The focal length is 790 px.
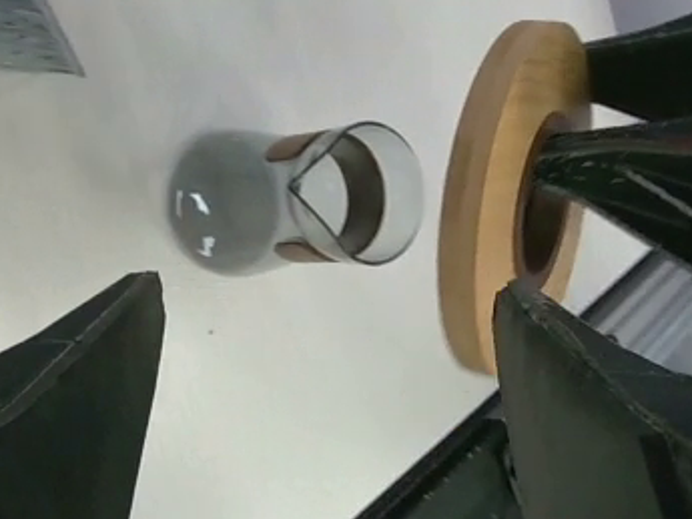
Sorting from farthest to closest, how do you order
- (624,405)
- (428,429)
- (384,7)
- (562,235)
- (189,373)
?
(428,429) > (384,7) > (189,373) > (562,235) > (624,405)

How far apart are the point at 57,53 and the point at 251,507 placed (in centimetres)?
29.9

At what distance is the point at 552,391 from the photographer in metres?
0.112

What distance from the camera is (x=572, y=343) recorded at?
0.358 feet

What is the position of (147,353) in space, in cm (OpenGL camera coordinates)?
(-3.5, -1.7, -14.0)

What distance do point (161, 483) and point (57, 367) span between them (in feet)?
1.254

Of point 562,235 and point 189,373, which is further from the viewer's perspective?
point 189,373

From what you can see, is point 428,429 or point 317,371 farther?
point 428,429

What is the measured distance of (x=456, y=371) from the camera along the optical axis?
2.065 feet

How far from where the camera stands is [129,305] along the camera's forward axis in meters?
0.127

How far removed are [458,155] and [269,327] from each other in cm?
30.9

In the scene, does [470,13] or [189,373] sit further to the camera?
[470,13]

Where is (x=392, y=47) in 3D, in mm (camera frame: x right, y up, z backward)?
(34, 159, -576)

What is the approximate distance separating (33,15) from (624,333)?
65.2 cm

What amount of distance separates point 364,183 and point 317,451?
0.220 m

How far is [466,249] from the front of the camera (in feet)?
0.713

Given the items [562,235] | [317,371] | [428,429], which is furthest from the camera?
[428,429]

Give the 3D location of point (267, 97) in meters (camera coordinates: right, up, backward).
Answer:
(-0.051, 0.106, -0.501)

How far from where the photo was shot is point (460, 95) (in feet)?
2.062

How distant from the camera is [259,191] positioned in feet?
1.632

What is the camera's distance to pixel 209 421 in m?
0.477

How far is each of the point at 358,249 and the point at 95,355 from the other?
0.276 metres

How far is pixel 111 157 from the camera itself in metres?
0.430
